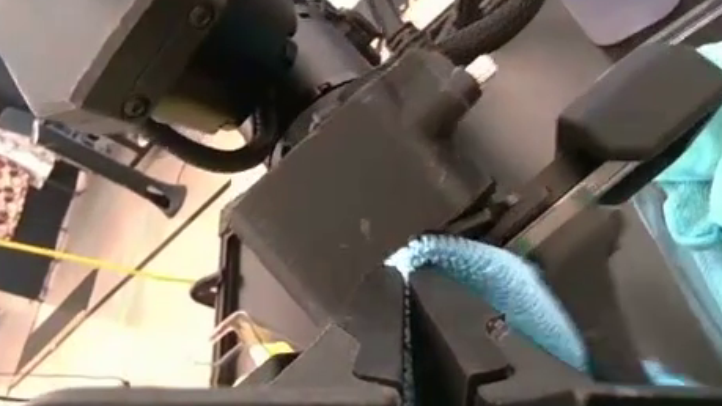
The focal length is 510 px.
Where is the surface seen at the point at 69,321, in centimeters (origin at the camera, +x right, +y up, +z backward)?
(-234.0, -95.6, -408.6)

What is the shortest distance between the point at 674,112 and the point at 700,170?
0.622 ft

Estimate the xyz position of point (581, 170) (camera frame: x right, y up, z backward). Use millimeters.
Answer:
(65, 10, -151)

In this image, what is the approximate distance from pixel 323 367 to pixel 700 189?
304 mm

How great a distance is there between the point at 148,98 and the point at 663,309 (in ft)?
1.19

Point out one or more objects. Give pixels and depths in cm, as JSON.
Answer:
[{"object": "turquoise cloth", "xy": [475, 262], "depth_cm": 10.8}]

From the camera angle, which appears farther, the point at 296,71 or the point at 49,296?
the point at 49,296

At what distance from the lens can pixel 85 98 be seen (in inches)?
4.82

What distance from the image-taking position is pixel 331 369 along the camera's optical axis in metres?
0.06

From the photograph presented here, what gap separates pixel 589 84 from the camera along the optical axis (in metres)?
0.49

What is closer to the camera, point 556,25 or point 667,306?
point 667,306

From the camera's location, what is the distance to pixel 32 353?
4.18 metres

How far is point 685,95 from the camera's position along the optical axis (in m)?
0.13

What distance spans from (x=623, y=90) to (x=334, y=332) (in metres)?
0.11

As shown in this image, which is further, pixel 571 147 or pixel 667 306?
pixel 667 306

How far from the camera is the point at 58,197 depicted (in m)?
4.36

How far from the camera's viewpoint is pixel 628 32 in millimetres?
442

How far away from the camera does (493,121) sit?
56.8 centimetres
